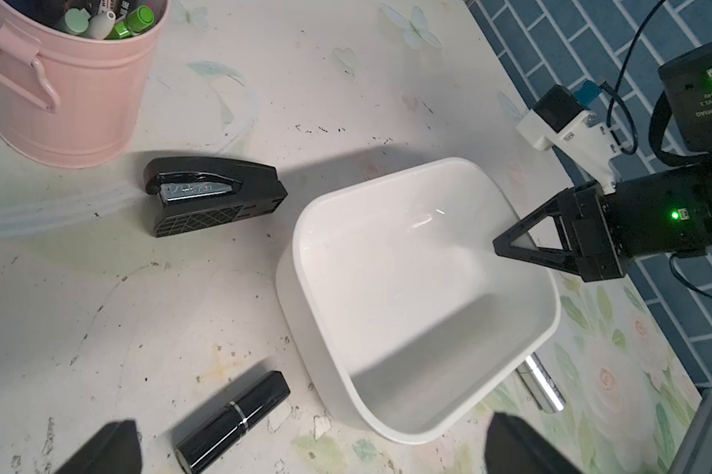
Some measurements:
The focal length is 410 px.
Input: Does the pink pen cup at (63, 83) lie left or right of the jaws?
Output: left
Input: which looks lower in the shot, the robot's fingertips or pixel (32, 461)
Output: pixel (32, 461)
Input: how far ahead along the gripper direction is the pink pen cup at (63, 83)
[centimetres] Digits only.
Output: 15.8
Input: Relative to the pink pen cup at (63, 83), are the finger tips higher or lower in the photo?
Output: lower
